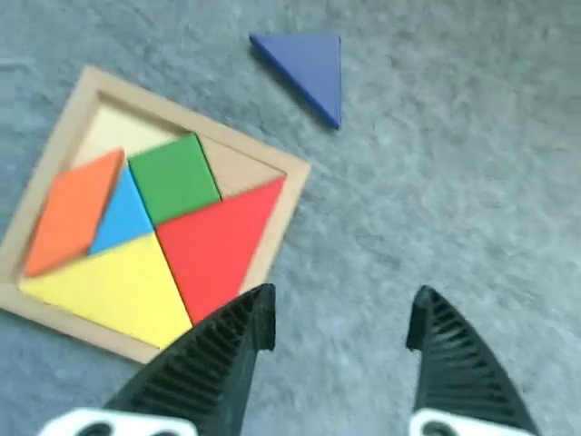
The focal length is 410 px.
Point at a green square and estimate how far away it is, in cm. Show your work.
Pixel: (173, 177)
Opposite edges: (160, 144), (187, 213)
Size in pixels = √((187 − 160)² + (213 − 144)²) = 74 px
Real size ≈ 3.6 cm
Distance = focal length × real size / size in pixels = 410 × 3.6 / 74 = 19.9 cm
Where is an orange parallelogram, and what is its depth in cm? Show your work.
Pixel: (73, 213)
Opposite edges: (45, 201), (98, 222)
Size in pixels = √((98 − 45)² + (222 − 201)²) = 57 px
Real size ≈ 2.6 cm
Distance = focal length × real size / size in pixels = 410 × 2.6 / 57 = 18.7 cm
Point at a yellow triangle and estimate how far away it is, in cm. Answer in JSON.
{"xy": [110, 286], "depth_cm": 19.4}
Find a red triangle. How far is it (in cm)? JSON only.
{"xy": [222, 240], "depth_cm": 20.0}
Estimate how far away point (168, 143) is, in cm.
20.0
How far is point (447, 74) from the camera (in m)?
0.227
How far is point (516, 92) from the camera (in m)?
0.230
